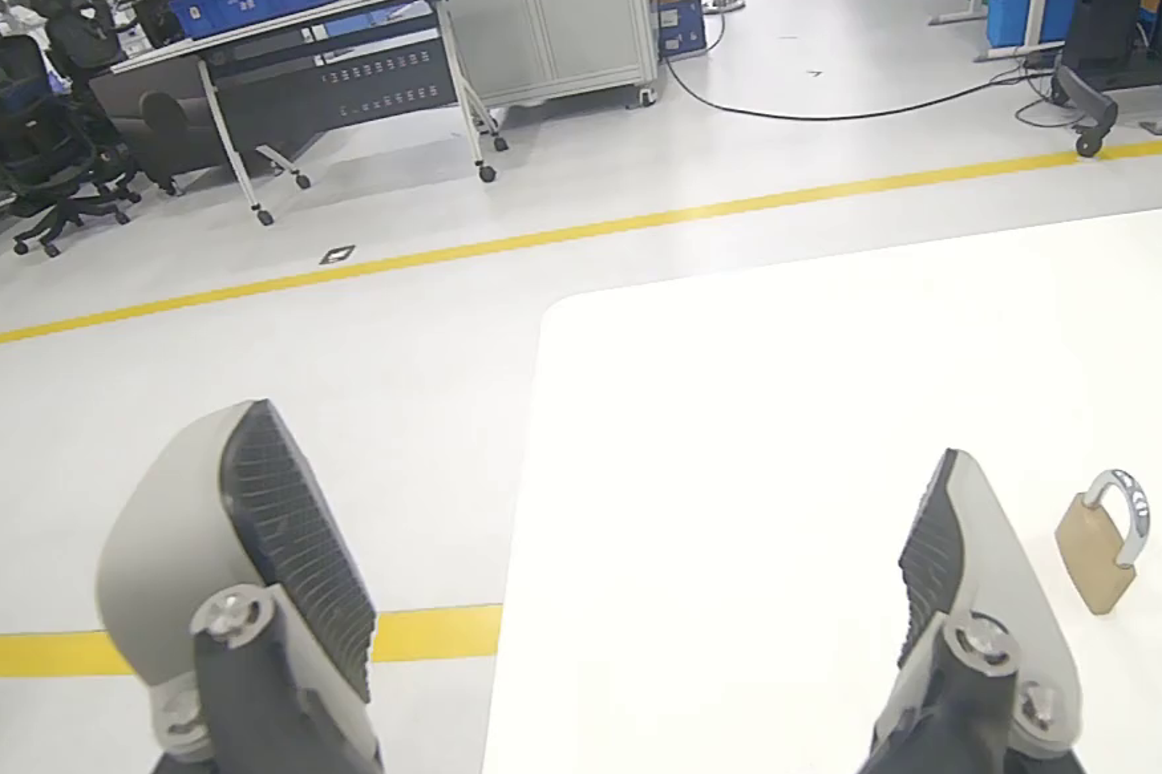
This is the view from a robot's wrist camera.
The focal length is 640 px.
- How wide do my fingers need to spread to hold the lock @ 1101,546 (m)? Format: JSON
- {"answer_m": 0.037}
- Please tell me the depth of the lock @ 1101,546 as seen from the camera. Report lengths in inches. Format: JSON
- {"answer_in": 10.7}
